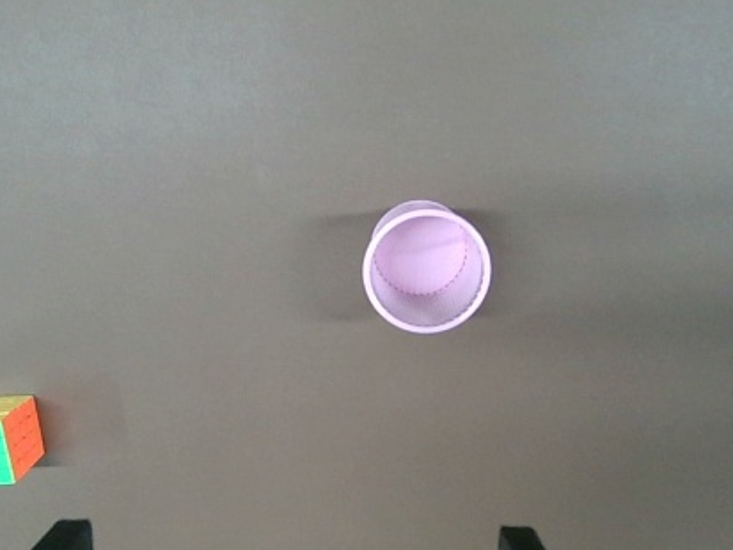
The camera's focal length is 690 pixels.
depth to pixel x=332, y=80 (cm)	56.0
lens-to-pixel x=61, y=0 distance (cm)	54.6
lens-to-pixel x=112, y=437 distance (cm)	62.3
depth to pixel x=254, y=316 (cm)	59.9
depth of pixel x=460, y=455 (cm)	62.5
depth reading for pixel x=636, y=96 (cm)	56.2
